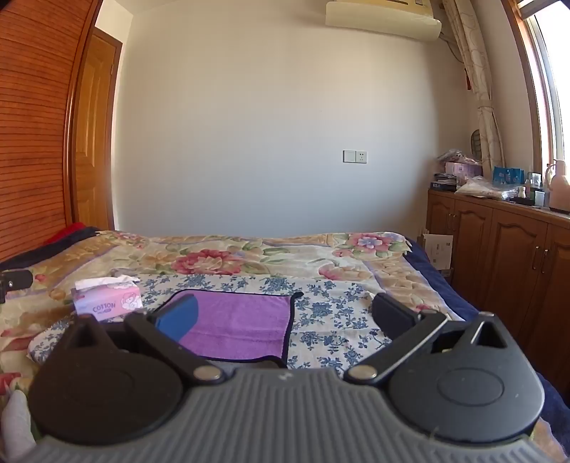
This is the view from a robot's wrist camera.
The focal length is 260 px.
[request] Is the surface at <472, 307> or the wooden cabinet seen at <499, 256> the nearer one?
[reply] The surface at <472, 307>.
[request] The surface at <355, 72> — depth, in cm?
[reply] 159.1 centimetres.
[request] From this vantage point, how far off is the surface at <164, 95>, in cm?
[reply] 167.6 centimetres.
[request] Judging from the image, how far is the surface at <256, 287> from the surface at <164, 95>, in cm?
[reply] 180.1 centimetres.
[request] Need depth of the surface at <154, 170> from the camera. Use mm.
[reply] 1817 millimetres.
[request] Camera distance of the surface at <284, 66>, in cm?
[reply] 160.8 centimetres.
